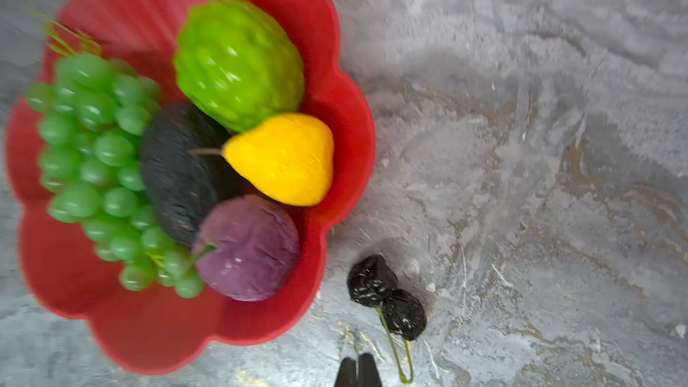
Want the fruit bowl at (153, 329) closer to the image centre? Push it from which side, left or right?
left
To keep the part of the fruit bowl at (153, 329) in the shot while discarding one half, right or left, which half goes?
right
